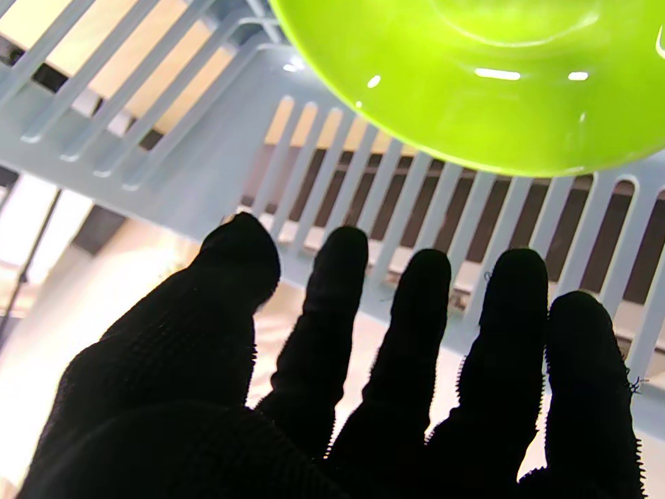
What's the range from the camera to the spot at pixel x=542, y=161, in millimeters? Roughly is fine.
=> 153 mm
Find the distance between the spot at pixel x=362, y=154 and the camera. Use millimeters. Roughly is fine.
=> 251 mm
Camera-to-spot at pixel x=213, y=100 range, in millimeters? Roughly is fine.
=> 257 mm
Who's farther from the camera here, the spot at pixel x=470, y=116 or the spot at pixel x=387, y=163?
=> the spot at pixel x=387, y=163
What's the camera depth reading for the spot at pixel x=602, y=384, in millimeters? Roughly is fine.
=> 93 mm
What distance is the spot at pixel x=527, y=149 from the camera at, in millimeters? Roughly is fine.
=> 158 mm
